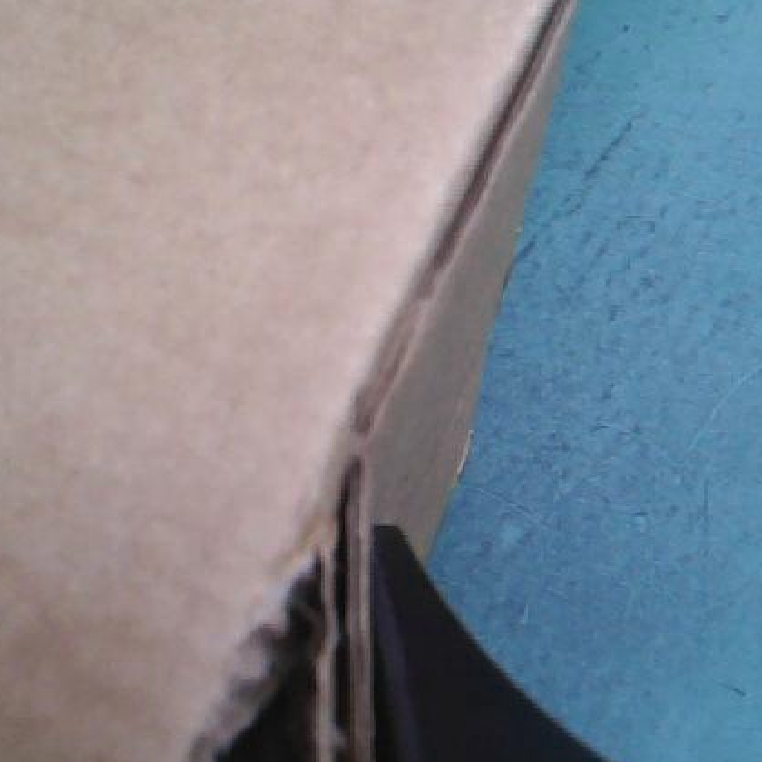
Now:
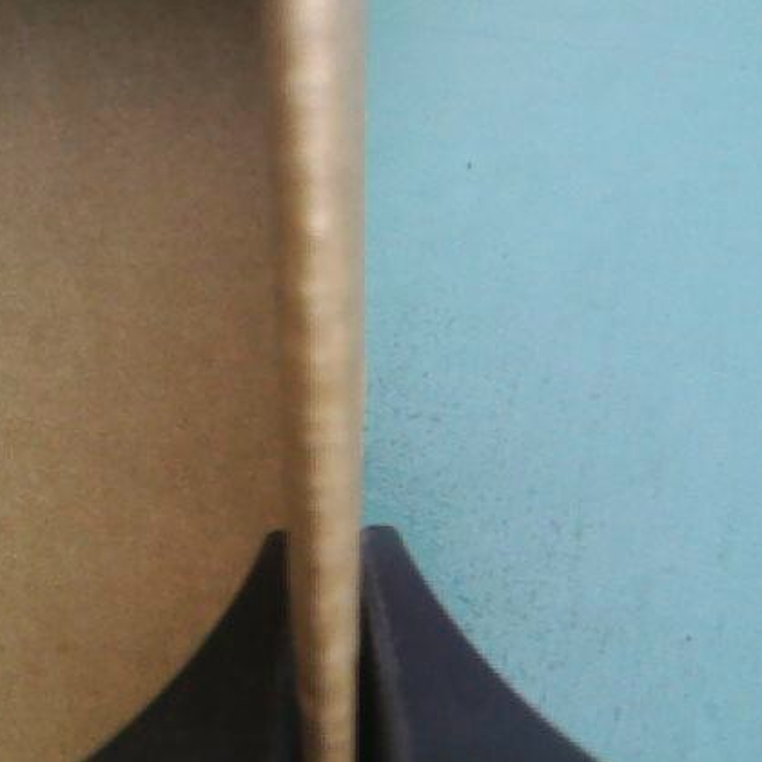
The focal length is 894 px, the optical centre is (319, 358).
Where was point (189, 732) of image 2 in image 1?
on the gripper
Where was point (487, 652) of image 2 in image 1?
out of view
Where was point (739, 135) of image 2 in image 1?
out of view
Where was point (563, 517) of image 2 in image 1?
out of view
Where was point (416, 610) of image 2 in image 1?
on the gripper
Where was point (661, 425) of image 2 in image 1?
out of view
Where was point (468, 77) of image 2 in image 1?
out of view
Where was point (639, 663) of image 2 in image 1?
out of view
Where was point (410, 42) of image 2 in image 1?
out of view
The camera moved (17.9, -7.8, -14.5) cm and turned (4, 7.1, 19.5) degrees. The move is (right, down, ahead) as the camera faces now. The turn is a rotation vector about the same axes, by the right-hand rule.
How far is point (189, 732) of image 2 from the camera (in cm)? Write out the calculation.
Match in image 1: it moves with the camera, so can't triangulate
Depth ≈ 7.3 cm
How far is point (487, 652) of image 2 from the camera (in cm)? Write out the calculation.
Match in image 1: out of view, so can't triangulate
Depth ≈ 38.7 cm
